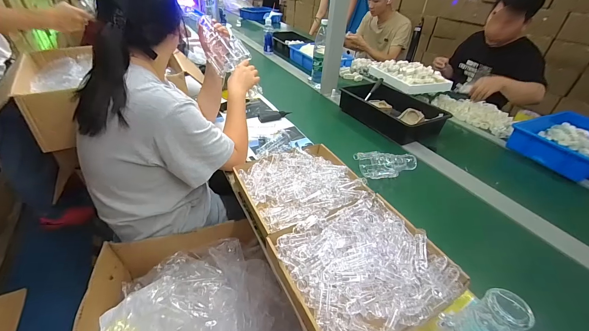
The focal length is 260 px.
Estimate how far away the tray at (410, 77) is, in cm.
133.6
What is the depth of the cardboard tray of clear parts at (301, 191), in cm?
73.3
